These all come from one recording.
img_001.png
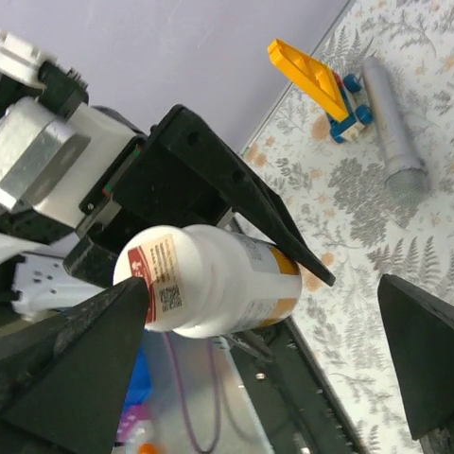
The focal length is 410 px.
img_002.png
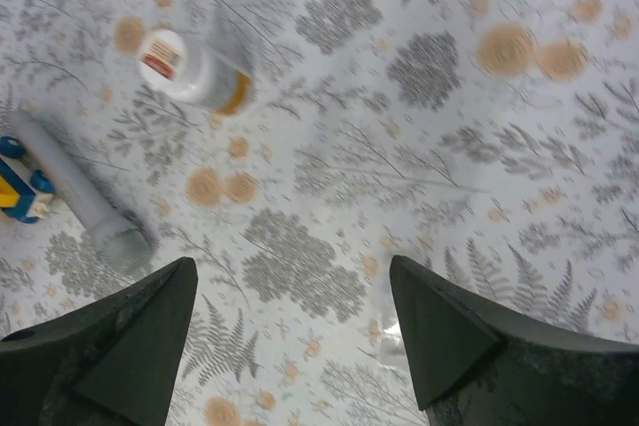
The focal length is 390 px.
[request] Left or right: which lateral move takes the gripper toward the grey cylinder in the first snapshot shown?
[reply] right
